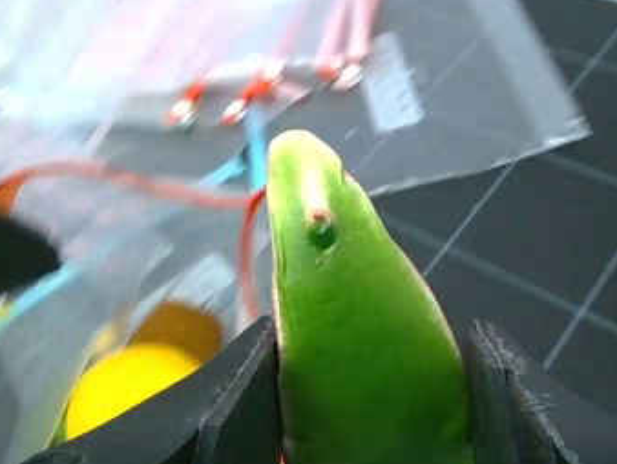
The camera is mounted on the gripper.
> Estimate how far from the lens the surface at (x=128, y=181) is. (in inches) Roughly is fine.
24
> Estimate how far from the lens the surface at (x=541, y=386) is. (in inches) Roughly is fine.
4
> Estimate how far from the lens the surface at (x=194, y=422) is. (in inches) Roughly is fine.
4
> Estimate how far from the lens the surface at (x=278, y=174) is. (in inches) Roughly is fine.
5
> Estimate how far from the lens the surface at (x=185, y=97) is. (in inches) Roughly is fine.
25
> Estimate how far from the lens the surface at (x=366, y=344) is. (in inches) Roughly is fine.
5
